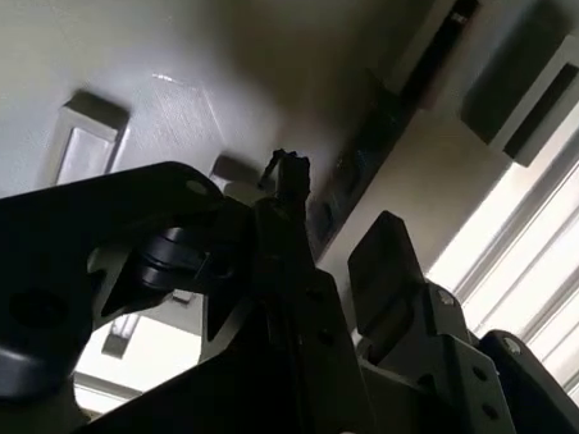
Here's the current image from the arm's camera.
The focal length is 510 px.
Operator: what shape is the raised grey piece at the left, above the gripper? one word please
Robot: rectangular
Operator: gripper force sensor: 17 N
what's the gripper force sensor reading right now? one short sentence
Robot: the gripper force sensor reads 17 N.
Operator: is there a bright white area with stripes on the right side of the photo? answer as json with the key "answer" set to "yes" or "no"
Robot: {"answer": "yes"}
Operator: Checking: how far is pixel (386, 170) from my camera right now? In mm, please. Reply in plain English.
Robot: About 171 millimetres from the camera.
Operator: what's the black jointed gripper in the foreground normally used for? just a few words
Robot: grabbing and holding things
